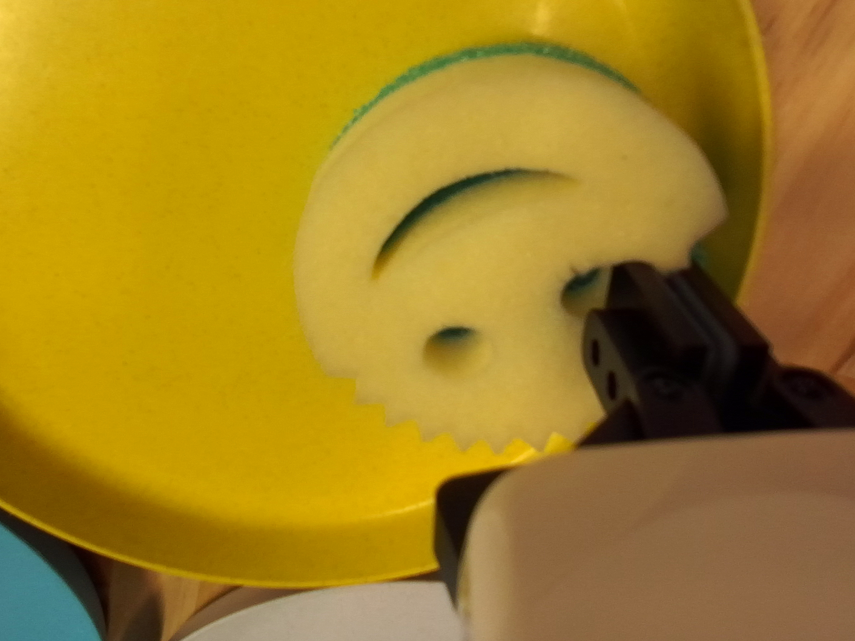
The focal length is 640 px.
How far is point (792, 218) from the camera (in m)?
0.193
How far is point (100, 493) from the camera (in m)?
0.225
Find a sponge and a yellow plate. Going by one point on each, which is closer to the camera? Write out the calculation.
Sponge: at (509, 177), depth: about 14.5 cm
Yellow plate: at (73, 137), depth: about 16.8 cm
Compare the depths: 14.5 < 16.8
Closer to the camera: sponge
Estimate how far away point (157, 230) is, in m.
0.182
